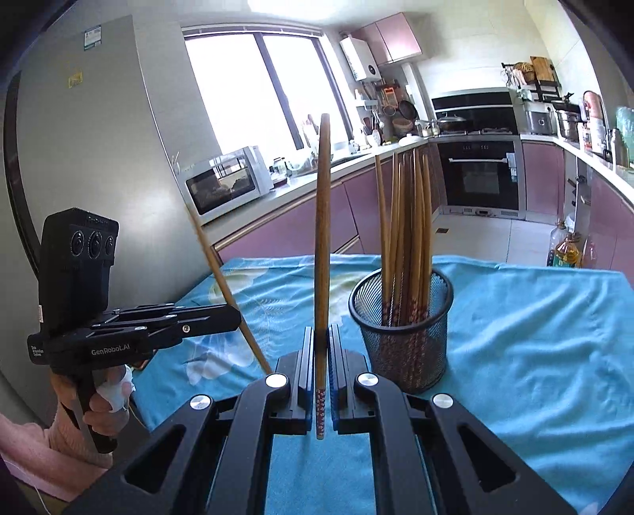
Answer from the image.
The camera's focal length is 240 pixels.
[INFO] pixel x=407, y=451 distance to camera: 0.047 m.
[INFO] distance the built-in oven at pixel x=480, y=174 to the microwave at pixel x=226, y=182: 2.120 m.
[INFO] the microwave at pixel x=226, y=182 range from camera: 0.957 m.
[INFO] 3D distance between pixel x=273, y=160 and pixel x=500, y=411: 1.765 m.
[INFO] depth separation pixel x=500, y=411 to pixel x=273, y=160: 1.420 m.
[INFO] camera proximity the built-in oven at pixel x=480, y=174 vs pixel x=190, y=124: Pixel x=190, y=124.
